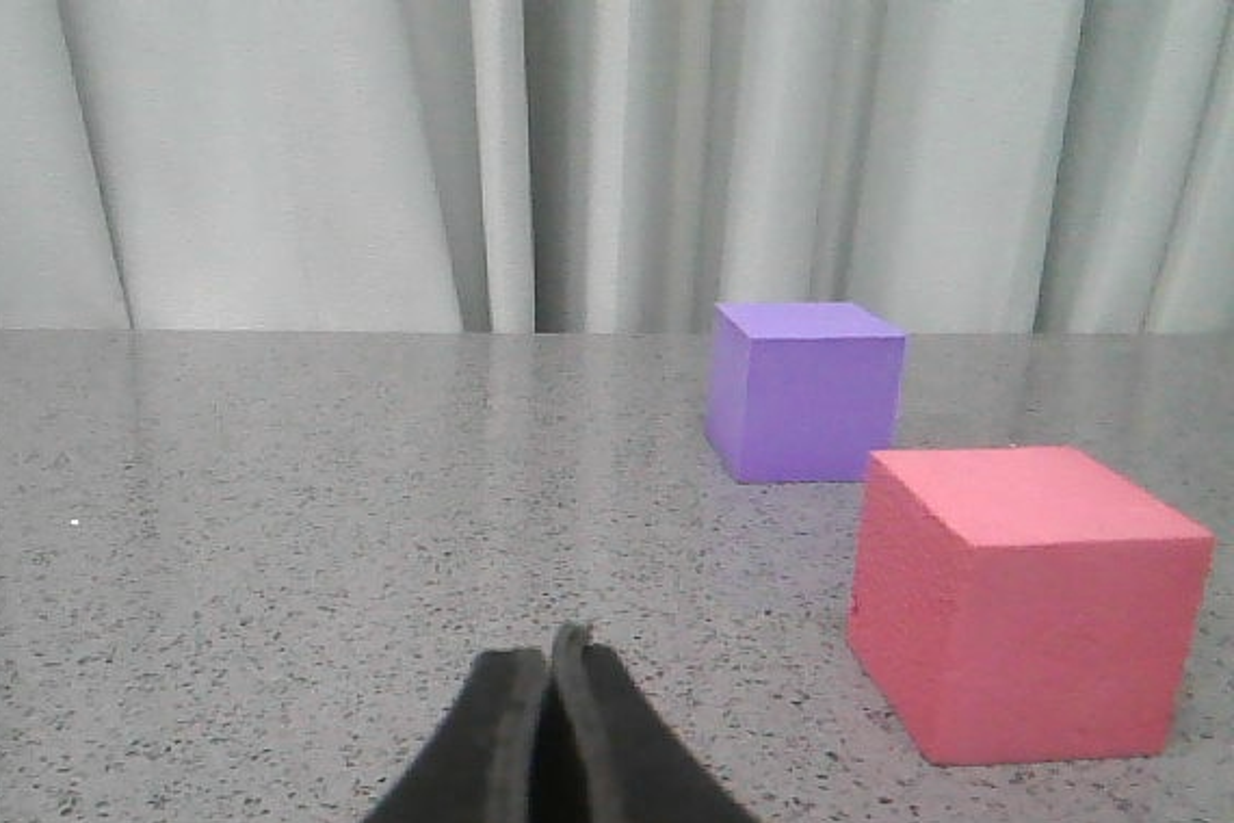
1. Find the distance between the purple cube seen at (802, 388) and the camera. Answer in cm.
about 40.9cm
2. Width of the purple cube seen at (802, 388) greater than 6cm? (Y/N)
Y
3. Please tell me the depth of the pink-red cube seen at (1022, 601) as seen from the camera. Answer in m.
about 0.240m
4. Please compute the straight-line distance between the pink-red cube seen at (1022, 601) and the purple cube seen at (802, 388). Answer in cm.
about 18.0cm
